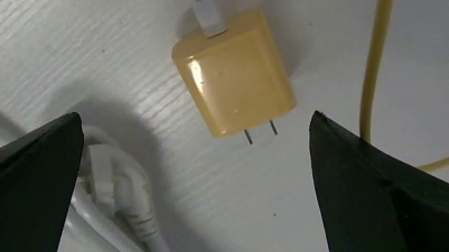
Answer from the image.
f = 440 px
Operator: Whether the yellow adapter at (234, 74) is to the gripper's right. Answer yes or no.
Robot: Yes
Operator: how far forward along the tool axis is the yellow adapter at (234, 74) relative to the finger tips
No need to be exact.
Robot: The yellow adapter at (234, 74) is 4 cm ahead.
